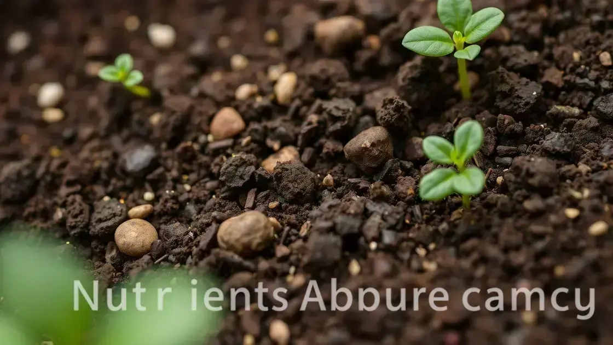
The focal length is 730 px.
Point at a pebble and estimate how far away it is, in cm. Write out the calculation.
Position in the image: (246, 233)
Opposite edges: (217, 239), (274, 228)
Span in pixels = √((274 - 217)² + (239 - 228)²) = 58 px
Real span ≈ 1.5 cm
Depth = focal length · real span / span in pixels = 730 · 1.5 / 58 = 18.9 cm
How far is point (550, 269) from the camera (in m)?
0.171
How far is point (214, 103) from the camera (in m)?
0.240
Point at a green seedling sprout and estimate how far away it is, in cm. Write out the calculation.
Position in the image: (456, 157)
Opposite edges: (440, 199), (469, 120)
Span in pixels = √((469 - 440)² + (199 - 120)²) = 84 px
Real span ≈ 2.1 cm
Depth = focal length · real span / span in pixels = 730 · 2.1 / 84 = 18.2 cm
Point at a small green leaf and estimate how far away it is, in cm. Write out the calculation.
Position in the image: (428, 41)
Opposite edges: (404, 38), (453, 45)
Span in pixels = √((453 - 404)² + (45 - 38)²) = 49 px
Real span ≈ 1.4 cm
Depth = focal length · real span / span in pixels = 730 · 1.4 / 49 = 20.9 cm
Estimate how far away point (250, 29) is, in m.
0.266
